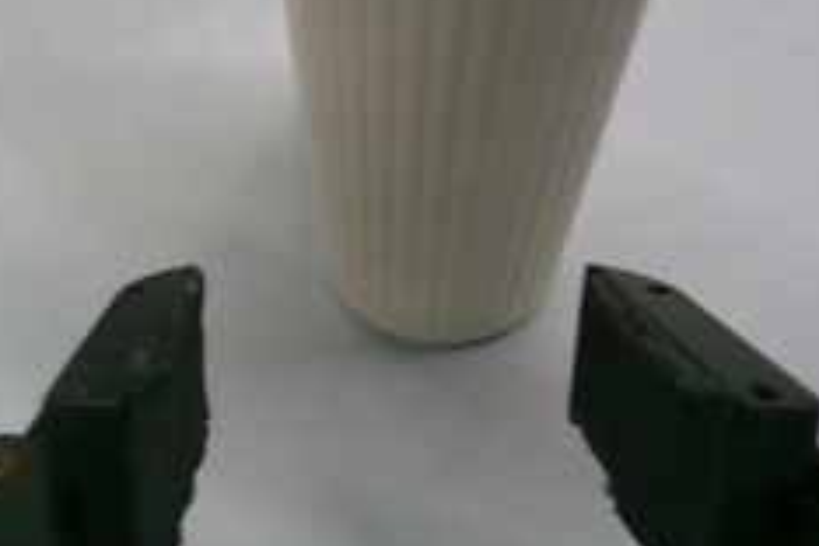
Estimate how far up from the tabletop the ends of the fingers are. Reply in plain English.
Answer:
The tips are 55mm up.
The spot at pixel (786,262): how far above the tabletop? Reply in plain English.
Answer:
Its height is 0mm.
